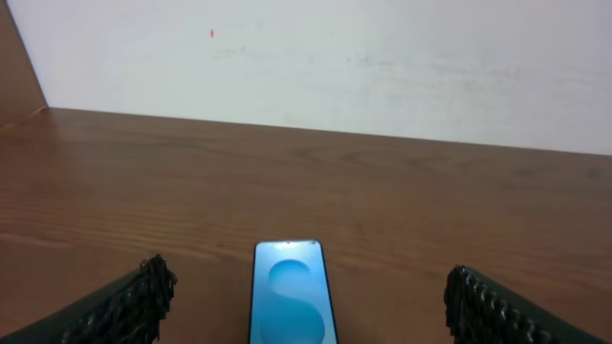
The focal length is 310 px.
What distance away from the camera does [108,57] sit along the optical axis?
22.38 inches

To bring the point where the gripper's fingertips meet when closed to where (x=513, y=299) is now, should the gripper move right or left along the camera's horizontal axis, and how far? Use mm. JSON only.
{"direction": "right", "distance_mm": 48}

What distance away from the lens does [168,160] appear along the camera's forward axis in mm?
494

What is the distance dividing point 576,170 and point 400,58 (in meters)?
0.384

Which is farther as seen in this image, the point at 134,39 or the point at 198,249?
the point at 134,39

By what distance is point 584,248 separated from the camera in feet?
1.276

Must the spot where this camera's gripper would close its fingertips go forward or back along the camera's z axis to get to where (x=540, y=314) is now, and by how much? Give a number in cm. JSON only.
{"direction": "back", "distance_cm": 3.1}

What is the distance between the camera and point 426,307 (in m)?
0.302

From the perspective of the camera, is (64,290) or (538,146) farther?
(538,146)

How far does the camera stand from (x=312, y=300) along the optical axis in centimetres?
28.9

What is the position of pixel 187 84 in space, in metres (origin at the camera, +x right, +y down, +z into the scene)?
(-0.230, -0.167, 0.589)

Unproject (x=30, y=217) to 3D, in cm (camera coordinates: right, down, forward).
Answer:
(-33.0, 5.4, 36.4)

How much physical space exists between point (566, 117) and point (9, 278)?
86.9 centimetres

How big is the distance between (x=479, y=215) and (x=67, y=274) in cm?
49.4

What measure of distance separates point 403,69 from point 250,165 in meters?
0.323

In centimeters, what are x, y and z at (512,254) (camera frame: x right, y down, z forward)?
(24.4, 9.9, 37.0)

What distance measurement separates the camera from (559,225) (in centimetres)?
42.5

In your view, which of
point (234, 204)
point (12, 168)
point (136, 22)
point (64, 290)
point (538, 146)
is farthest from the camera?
point (538, 146)

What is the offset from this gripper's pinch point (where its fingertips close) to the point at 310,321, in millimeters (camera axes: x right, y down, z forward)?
(2, 98, 177)

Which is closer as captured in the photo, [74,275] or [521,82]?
[74,275]

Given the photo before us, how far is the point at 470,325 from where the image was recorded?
8.4 cm

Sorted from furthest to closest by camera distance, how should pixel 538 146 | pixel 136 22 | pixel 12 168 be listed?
pixel 538 146 > pixel 136 22 > pixel 12 168

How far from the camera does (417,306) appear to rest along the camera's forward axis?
303mm

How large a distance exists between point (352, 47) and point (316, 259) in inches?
15.07

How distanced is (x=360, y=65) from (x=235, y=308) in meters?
0.448

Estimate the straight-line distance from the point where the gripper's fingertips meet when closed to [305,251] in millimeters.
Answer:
249

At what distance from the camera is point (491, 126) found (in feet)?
2.006
